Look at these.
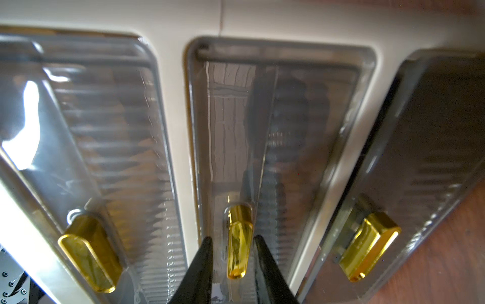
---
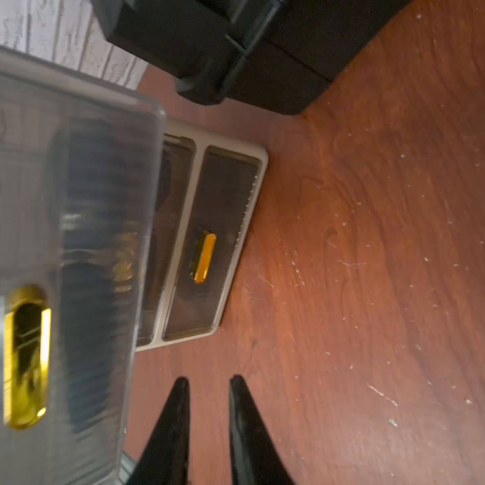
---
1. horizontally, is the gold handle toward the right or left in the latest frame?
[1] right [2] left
[2]
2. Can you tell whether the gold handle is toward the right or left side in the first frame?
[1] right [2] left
[1]
